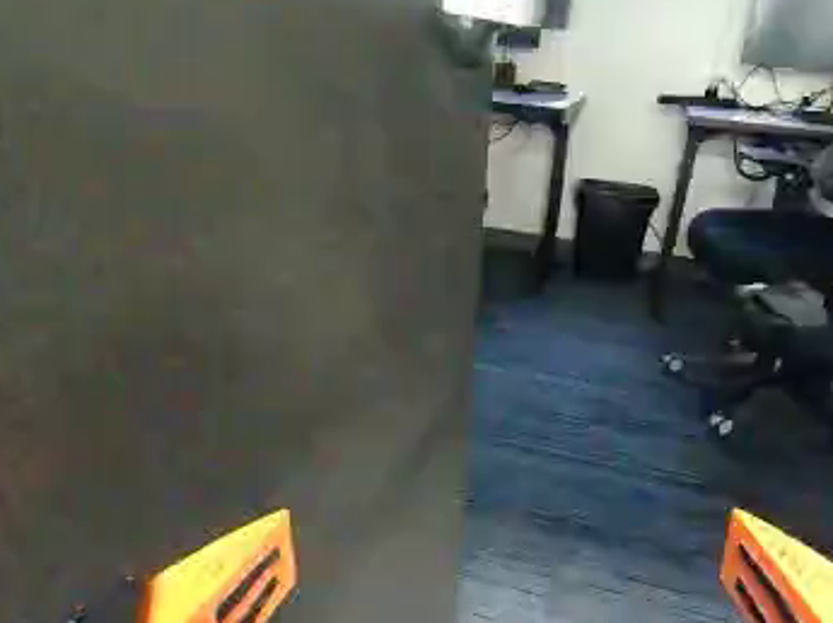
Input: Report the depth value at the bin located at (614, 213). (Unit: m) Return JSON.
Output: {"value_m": 2.55}
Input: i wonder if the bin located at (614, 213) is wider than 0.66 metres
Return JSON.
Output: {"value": false}
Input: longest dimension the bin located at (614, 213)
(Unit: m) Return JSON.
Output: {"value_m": 0.42}
